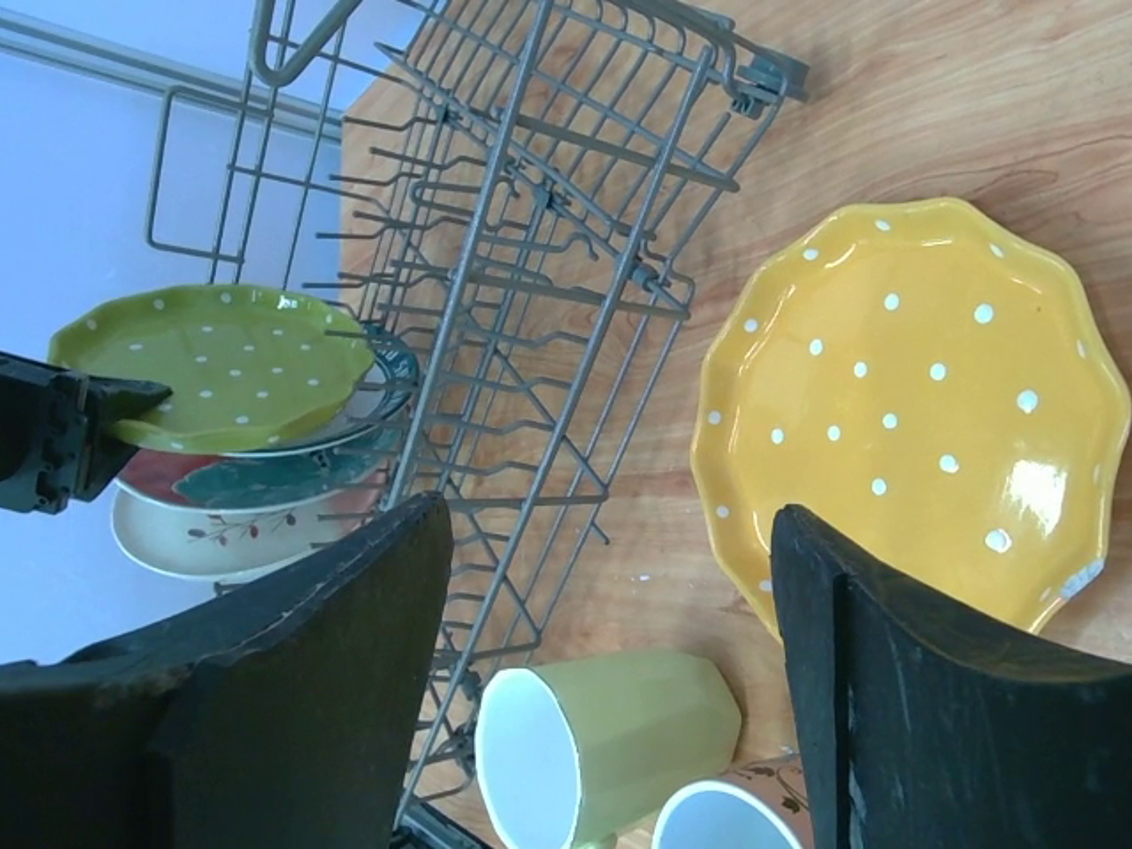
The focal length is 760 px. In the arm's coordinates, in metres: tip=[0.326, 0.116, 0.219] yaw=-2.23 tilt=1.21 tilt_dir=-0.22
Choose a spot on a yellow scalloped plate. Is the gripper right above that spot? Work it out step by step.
Yellow scalloped plate: at (911, 407)
Spot straight below the gripper: (1023, 511)
Gap right in the picture ~ -0.041 m
Gap up in the picture ~ 0.043 m
Picture right, in the arm's axes = (cos(yaw), sin(yaw)) = (cos(-2.23), sin(-2.23)) = (-0.612, -0.790)
Picture up, in the arm's axes = (-sin(yaw), cos(yaw)) = (0.790, -0.612)
Move = gap right * picture right + gap up * picture up = -0.041 * (-0.612, -0.790) + 0.043 * (0.790, -0.612) = (0.059, 0.006) m
New position = tip + move = (0.326, 0.116) + (0.059, 0.006) = (0.385, 0.122) m
Length of the move = sqrt(0.059**2 + 0.006**2) = 0.059 m
Lined up (within 0.02 m)? 0.059 >= 0.02, so no
